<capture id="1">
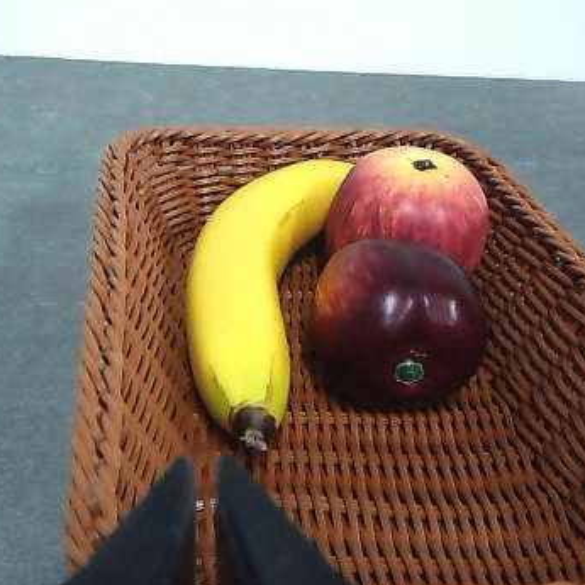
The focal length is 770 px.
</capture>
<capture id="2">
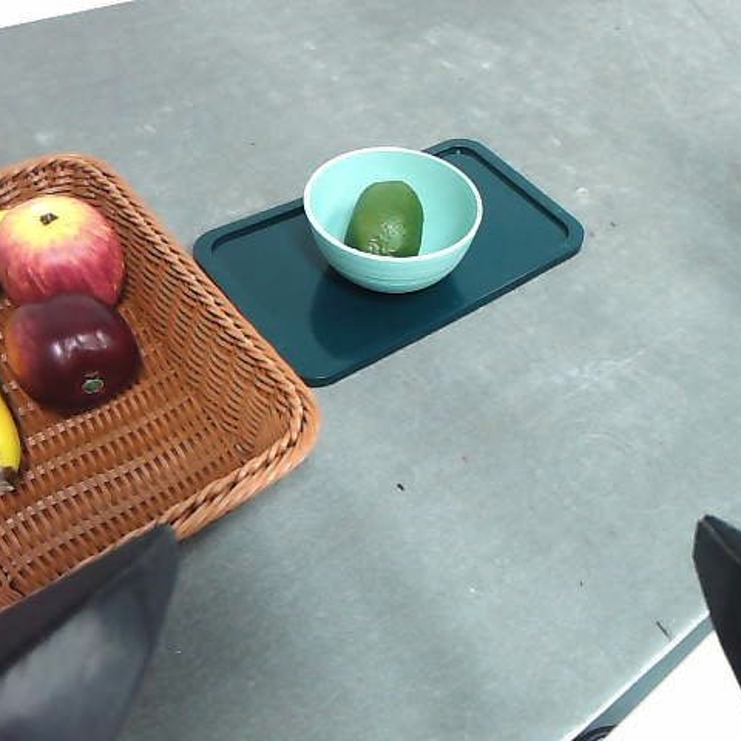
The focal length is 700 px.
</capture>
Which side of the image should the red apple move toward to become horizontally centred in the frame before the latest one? left
